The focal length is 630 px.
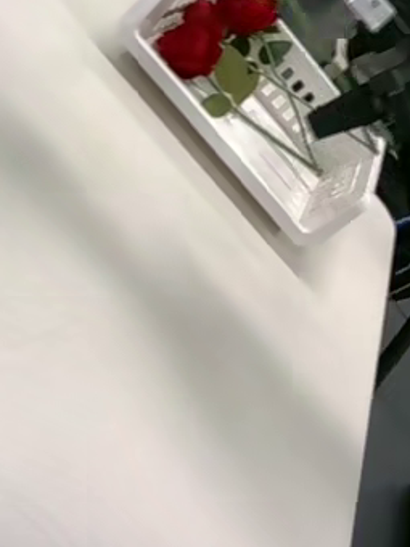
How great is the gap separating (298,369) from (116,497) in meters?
0.29

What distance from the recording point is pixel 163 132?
0.73 metres

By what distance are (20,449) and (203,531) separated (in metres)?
0.16

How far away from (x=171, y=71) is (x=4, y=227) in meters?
0.33

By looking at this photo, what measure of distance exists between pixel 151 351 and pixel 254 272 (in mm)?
213

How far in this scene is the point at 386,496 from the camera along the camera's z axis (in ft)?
6.79

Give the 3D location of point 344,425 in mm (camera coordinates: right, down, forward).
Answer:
(153, 165, 701)

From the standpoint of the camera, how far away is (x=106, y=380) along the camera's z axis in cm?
50.2

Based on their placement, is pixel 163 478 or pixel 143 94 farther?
pixel 143 94

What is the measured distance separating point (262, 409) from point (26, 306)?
0.826 feet

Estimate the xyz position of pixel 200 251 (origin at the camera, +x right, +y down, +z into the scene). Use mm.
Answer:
(-4, -24, 671)

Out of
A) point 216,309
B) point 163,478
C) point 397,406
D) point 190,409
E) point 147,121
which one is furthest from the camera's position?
point 397,406

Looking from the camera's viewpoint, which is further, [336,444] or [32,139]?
[336,444]

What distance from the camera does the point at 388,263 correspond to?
3.378ft

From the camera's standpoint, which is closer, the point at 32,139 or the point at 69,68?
the point at 32,139

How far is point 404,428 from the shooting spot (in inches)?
92.74

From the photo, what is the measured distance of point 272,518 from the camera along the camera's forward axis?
554 mm

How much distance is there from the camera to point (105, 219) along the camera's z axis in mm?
590

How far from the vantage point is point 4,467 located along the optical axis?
1.359 ft

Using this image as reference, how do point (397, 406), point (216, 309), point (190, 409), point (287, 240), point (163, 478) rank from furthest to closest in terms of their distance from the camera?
point (397, 406) → point (287, 240) → point (216, 309) → point (190, 409) → point (163, 478)

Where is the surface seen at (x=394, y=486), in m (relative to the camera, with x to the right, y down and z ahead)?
(0.628, 0.700, 2.126)

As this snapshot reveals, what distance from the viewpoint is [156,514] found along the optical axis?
47.7cm
